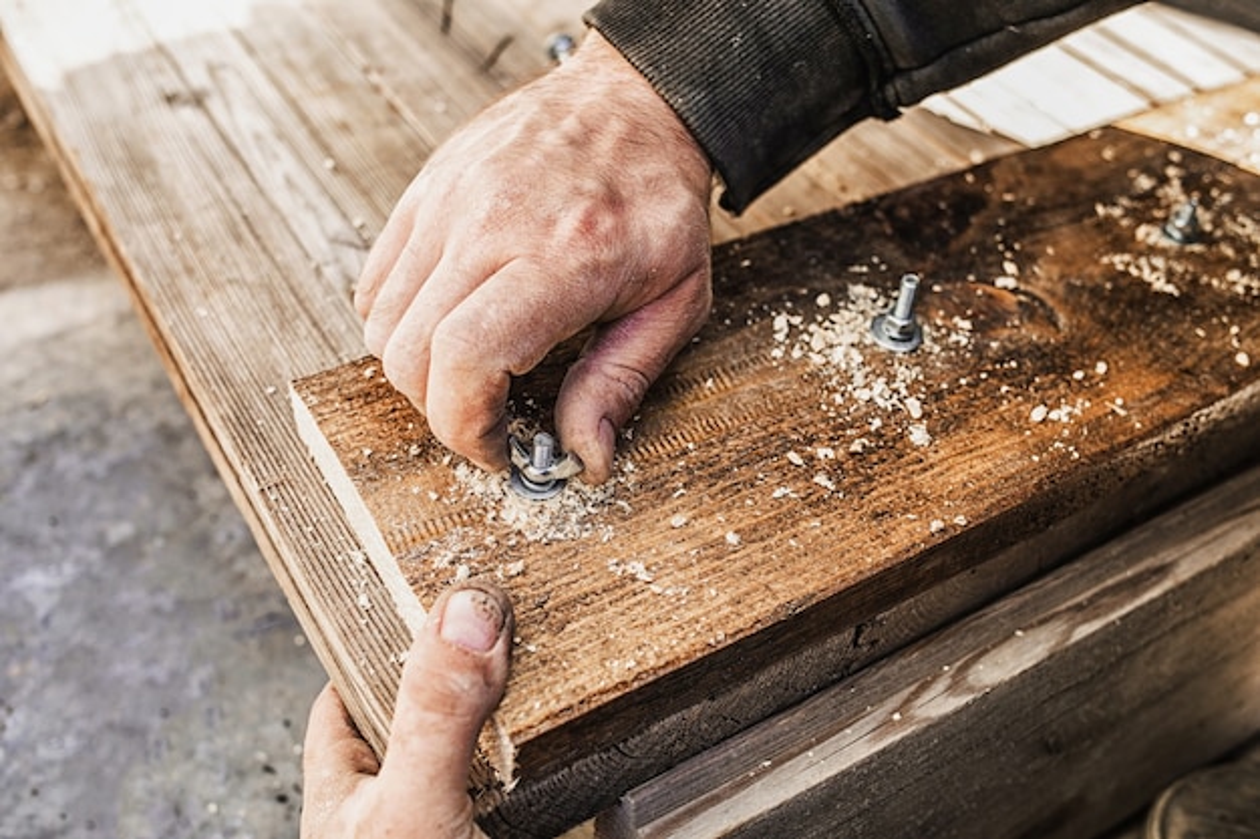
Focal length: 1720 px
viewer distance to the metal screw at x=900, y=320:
61 cm
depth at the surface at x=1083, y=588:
64 cm
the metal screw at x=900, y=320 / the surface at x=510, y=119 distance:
15 cm
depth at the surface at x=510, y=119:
58 cm
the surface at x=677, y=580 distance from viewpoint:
53 cm
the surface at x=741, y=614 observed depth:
52 cm
